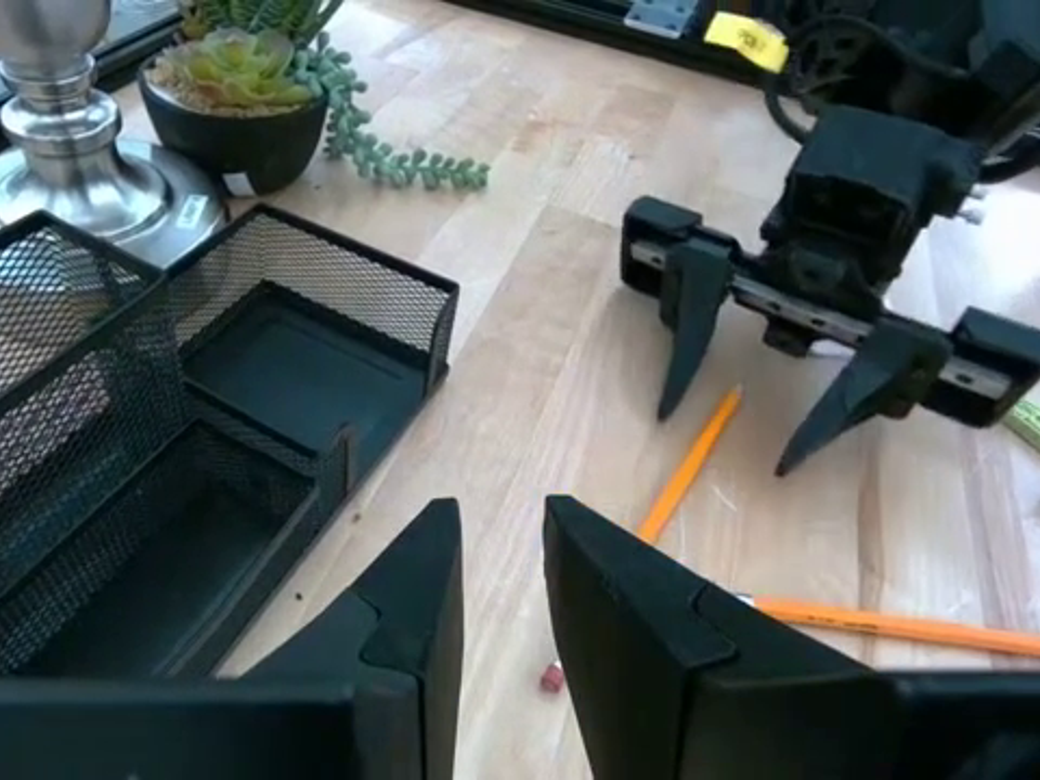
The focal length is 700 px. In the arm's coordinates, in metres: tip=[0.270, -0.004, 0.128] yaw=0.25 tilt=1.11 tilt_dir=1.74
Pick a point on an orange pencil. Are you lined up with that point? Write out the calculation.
Orange pencil: pixel (1023, 642)
Where the gripper would land if it went straight down: (392, 773)
Offset right in the picture ≈ 0.235 m
Offset up in the picture ≈ 0.050 m
Picture right, in the arm's axes = (cos(yaw), sin(yaw)) = (cos(0.25), sin(0.25)) = (0.969, 0.247)
Picture up, in the arm's axes = (-sin(yaw), cos(yaw)) = (-0.247, 0.969)
Move = offset right · picture right + offset up · picture up = 0.235 · (0.969, 0.247) + 0.050 · (-0.247, 0.969) = (0.215, 0.106) m
Goal = tip + move = (0.270, -0.004) + (0.215, 0.106) = (0.485, 0.102) m
Length of the move = √(0.215² + 0.106²) = 0.240 m
Lined up (within 0.02 m)? 0.240 ≥ 0.02, so no
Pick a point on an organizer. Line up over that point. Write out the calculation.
Organizer: pixel (27, 464)
Where the gripper would land if it went straight down: (392, 773)
Offset right in the picture ≈ -0.110 m
Offset up in the picture ≈ 0.057 m
Picture right, in the arm's axes = (cos(yaw), sin(yaw)) = (cos(0.25), sin(0.25)) = (0.969, 0.247)
Picture up, in the arm's axes = (-sin(yaw), cos(yaw)) = (-0.247, 0.969)
Move = offset right · picture right + offset up · picture up = -0.110 · (0.969, 0.247) + 0.057 · (-0.247, 0.969) = (-0.121, 0.028) m
Goal = tip + move = (0.270, -0.004) + (-0.121, 0.028) = (0.149, 0.024) m
Length of the move = √((-0.121)² + 0.028²) = 0.124 m
Lined up already (within 0.02 m)? 0.124 ≥ 0.02, so no
